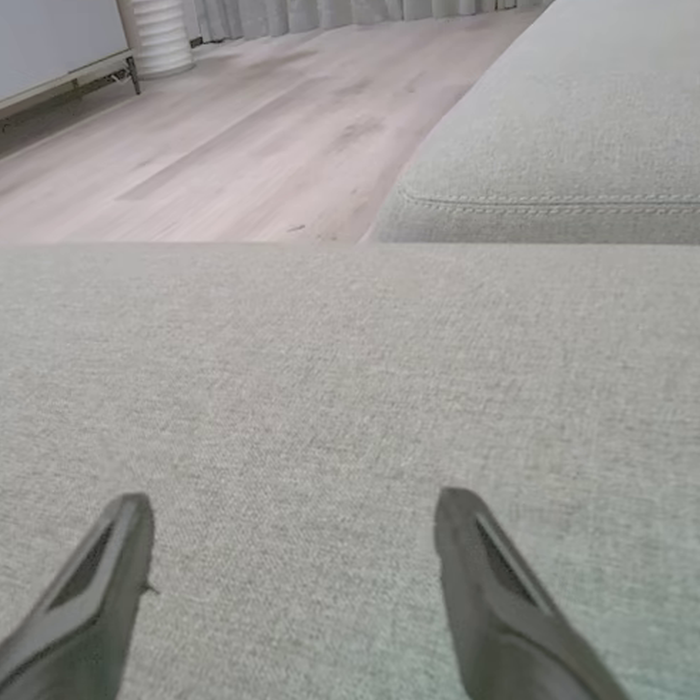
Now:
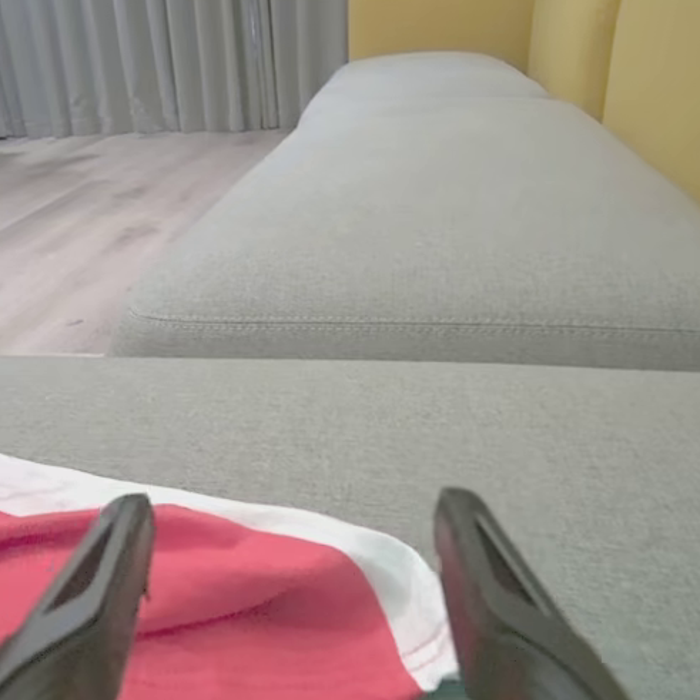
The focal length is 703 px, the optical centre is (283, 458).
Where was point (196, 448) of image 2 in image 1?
[617, 362]
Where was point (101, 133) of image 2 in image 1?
[319, 28]
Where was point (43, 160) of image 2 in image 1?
[260, 60]
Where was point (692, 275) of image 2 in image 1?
out of view
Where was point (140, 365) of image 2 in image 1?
[465, 247]
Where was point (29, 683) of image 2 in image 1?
on the gripper
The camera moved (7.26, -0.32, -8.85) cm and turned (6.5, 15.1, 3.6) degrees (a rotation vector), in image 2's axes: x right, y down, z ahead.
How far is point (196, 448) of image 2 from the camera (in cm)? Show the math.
Match in image 1: (617, 362)
Lens distortion: small
Without the rotation = (617, 362) rotated by (-6.5, -15.1, -3.6) degrees = (405, 434)
Disparity in x = 405 - 196 = 209 px
Pixels from centre = 405 - 283 = 122 px
Depth = (focal length * move right - pixels from centre * move ahead) / disparity = (703 * 7.26 - 122 * (-8.85)) / 209 = (5103.78 - (-1079.7)) / 209 = 6183.48 / 209 = 29.6 cm
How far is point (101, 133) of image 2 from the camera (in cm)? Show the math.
Match in image 1: (319, 28)
Lens distortion: small
Without the rotation = (319, 28) rotated by (-6.5, -15.1, -3.6) degrees = (111, 126)
Disparity in x = 111 - 101 = 10 px
Pixels from centre = 111 - 283 = -172 px
Depth = (focal length * move right - pixels from centre * move ahead) / disparity = (703 * 7.26 - (-172) * (-8.85)) / 10 = (5103.78 - 1522.2) / 10 = 3581.58 / 10 = 358.2 cm
